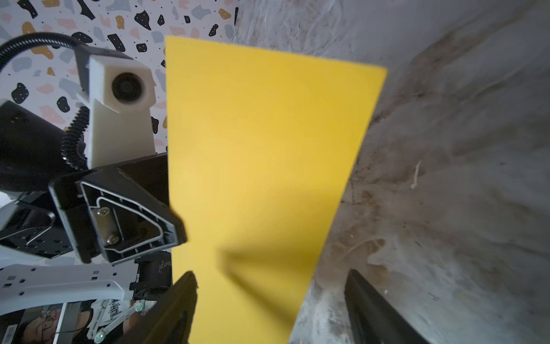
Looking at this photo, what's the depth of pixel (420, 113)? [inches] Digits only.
5.1
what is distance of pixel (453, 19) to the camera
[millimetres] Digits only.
121
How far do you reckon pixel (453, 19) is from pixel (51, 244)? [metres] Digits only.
0.405
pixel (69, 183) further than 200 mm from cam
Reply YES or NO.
NO
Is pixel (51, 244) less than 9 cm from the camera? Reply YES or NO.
NO
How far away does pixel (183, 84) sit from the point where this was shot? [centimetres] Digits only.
7.5
